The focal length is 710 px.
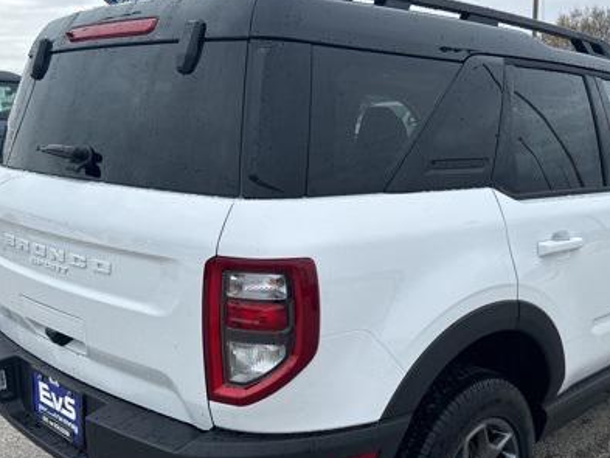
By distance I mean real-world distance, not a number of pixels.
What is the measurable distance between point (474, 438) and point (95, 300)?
124cm

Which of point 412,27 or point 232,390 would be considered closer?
point 232,390

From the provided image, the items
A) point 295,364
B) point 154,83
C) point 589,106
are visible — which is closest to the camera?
point 295,364

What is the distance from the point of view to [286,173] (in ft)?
5.89

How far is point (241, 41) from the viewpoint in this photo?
188 centimetres

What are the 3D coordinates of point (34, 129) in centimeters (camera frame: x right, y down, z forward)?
(-92, -34, 259)

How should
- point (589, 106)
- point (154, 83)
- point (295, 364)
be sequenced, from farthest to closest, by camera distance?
point (589, 106) → point (154, 83) → point (295, 364)

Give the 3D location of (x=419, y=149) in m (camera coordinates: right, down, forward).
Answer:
(0.33, -0.23, 2.08)

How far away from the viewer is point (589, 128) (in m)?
2.83

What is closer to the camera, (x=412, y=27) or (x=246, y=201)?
(x=246, y=201)

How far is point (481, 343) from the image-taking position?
90.3 inches

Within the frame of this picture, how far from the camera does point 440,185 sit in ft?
6.88

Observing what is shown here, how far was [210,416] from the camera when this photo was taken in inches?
71.5

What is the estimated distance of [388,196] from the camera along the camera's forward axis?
76.7 inches

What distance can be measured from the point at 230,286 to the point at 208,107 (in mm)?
488

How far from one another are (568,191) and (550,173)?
113 millimetres

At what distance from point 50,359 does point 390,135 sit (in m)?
1.29

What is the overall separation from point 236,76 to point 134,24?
0.54m

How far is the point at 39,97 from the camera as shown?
2.60 m

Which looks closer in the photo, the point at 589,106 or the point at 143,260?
the point at 143,260

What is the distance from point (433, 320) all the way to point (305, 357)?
41 cm

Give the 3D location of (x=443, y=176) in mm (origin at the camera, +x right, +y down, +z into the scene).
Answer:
(412, -157, 2116)

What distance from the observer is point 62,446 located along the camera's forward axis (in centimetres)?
224
